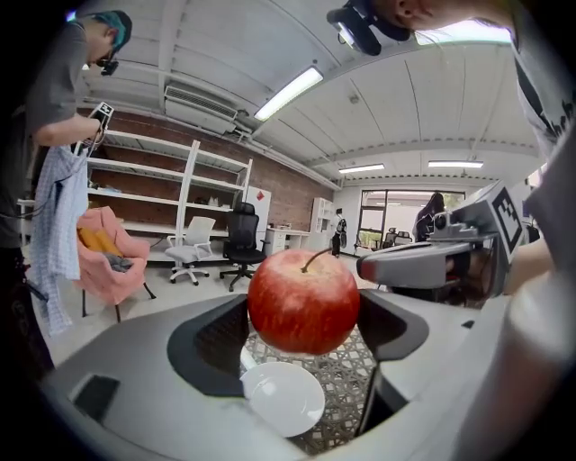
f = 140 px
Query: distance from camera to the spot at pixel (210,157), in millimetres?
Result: 1663mm
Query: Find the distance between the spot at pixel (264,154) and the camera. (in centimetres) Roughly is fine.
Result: 261cm
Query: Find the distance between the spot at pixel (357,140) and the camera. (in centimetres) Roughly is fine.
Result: 216cm
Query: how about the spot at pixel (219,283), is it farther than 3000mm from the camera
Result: no
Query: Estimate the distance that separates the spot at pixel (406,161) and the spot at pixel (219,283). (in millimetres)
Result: 4169mm
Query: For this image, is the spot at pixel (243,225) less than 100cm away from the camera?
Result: no
